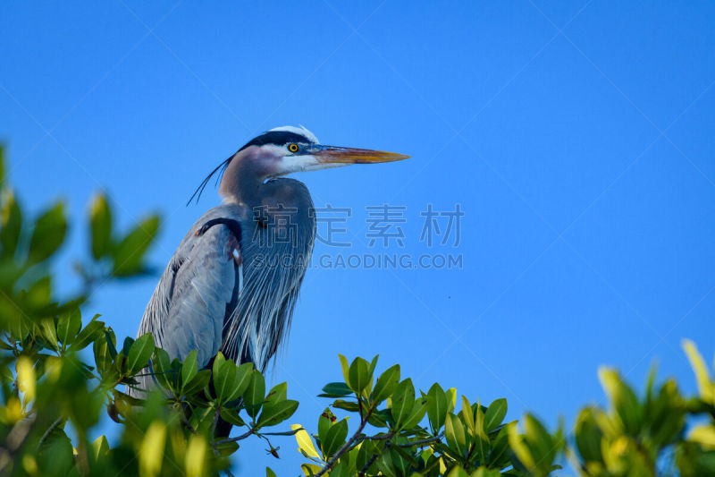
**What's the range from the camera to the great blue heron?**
around 1.084 m

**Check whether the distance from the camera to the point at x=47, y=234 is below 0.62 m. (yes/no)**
yes

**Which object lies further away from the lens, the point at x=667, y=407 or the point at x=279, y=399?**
the point at x=279, y=399

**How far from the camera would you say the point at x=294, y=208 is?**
around 1.138 m

